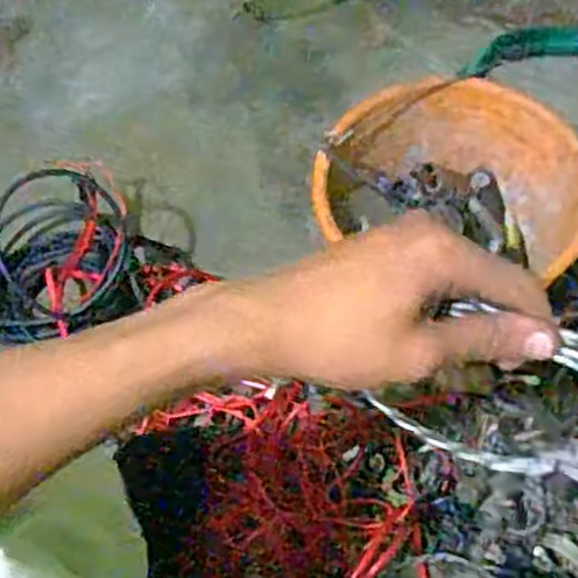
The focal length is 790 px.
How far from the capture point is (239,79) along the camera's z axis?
1.14 meters

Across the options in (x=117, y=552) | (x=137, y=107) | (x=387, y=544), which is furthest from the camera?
(x=137, y=107)

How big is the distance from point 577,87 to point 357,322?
87.8 centimetres

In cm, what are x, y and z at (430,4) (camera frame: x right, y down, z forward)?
(17.9, -37.0, 116.4)

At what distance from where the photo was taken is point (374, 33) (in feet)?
3.79

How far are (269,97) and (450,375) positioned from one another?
0.50m

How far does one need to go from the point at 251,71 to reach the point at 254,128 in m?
0.08

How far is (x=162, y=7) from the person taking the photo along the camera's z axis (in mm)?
1156

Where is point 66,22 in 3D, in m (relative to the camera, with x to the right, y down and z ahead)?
(-0.312, -0.367, 1.130)

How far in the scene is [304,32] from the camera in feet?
3.78

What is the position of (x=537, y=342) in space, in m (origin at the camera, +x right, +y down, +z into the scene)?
(0.096, 0.023, 0.330)

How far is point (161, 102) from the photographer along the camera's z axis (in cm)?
111.4

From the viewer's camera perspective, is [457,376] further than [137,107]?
No

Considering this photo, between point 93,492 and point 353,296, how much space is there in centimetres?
32.7

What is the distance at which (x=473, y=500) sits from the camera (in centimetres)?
75.1

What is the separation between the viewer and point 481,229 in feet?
2.76

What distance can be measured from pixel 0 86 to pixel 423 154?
565 mm

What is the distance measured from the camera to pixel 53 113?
3.554ft

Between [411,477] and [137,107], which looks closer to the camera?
[411,477]

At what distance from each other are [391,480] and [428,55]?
2.049 ft

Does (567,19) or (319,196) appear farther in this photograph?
(567,19)

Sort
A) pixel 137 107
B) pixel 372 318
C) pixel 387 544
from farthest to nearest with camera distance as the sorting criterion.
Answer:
pixel 137 107 > pixel 387 544 > pixel 372 318

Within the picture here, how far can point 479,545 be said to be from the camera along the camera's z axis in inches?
28.68
